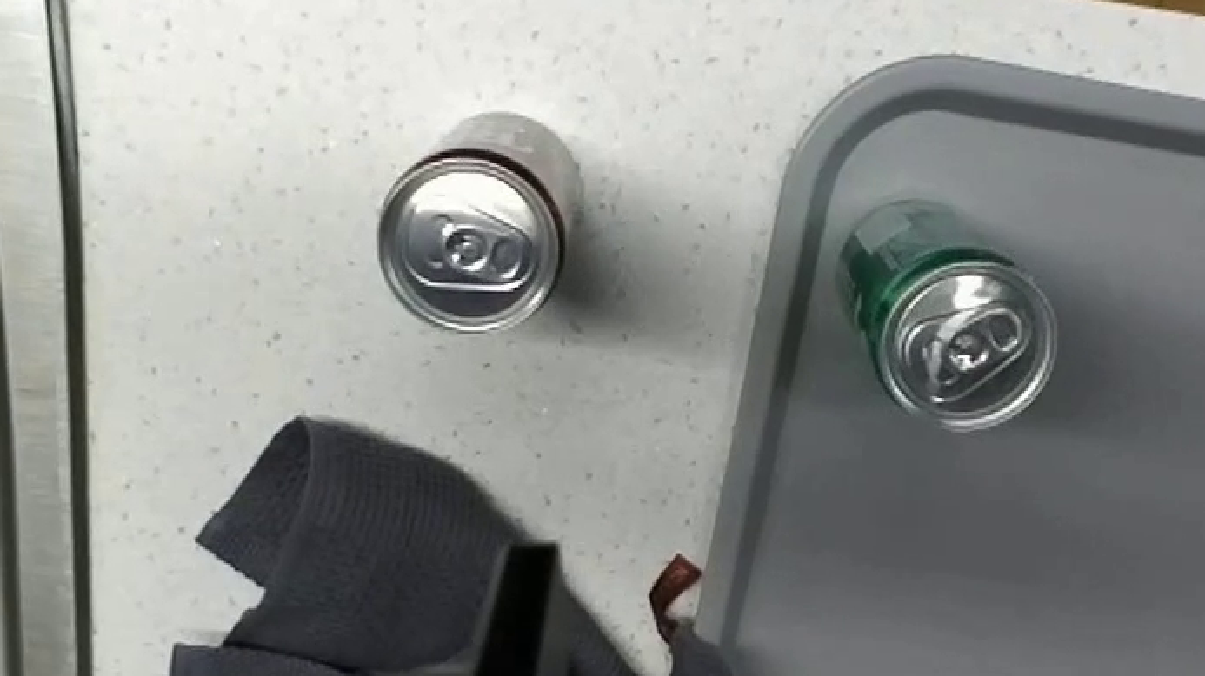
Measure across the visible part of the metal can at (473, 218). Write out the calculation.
Physical span ≈ 5.4 cm
Opposite edges: (391, 191), (566, 249)
Apparent span = √((566 − 391)² + (249 − 191)²) = 184 px
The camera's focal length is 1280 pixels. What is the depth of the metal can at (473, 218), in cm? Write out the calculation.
Depth = focal length × physical span ÷ apparent span = 1280 × 5.4 ÷ 184 = 37.6 cm
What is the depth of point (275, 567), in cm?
49.3
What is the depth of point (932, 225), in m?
0.425
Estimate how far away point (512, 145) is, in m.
0.393
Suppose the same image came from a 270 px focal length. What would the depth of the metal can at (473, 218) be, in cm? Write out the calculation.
Depth = focal length × physical span ÷ apparent span = 270 × 5.4 ÷ 184 = 7.9 cm
